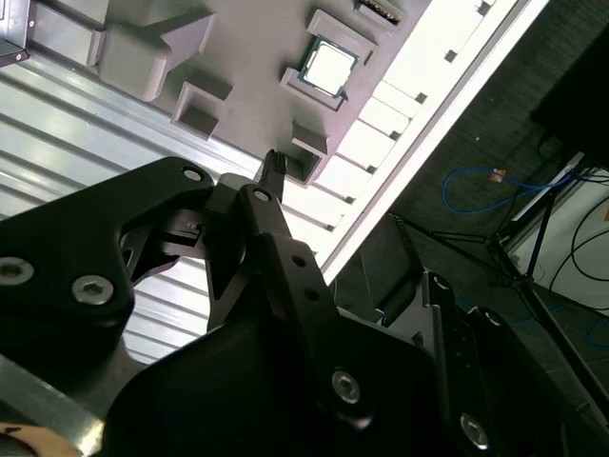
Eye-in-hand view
The spot at pixel (542, 347) further away than the cpu at (328, 68)? True or false?
=> True.
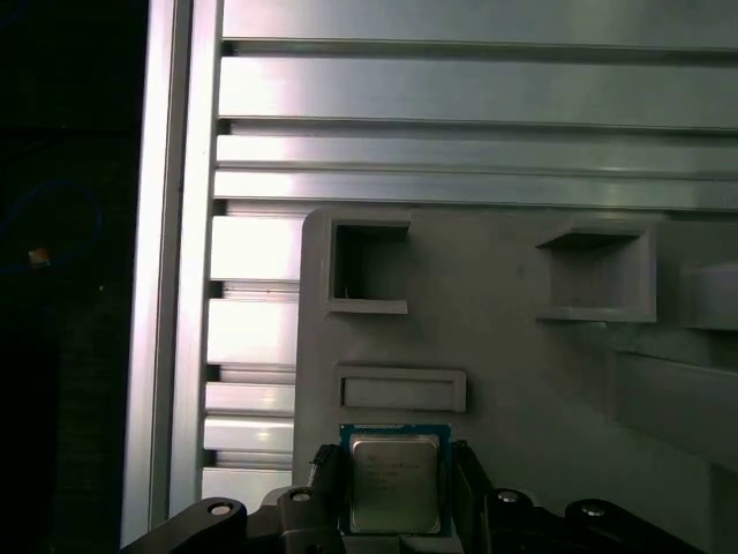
The spot at pixel (430, 440) further away than the spot at pixel (212, 439)? True or false?
=> False.
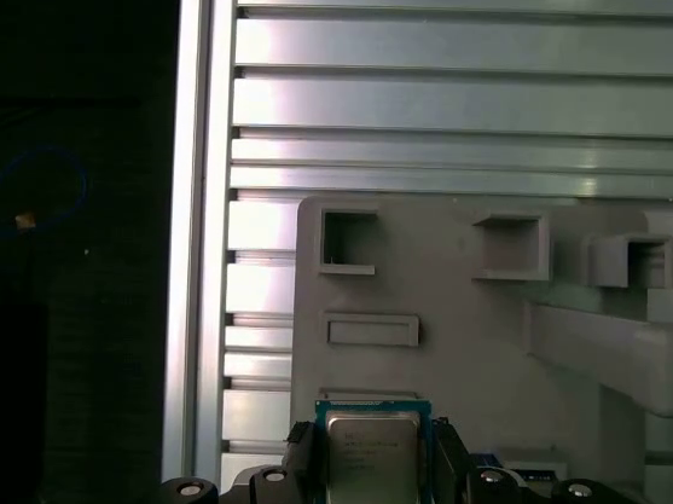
The cpu at (372, 459) further away than the spot at pixel (398, 355)? True or false?
=> False.
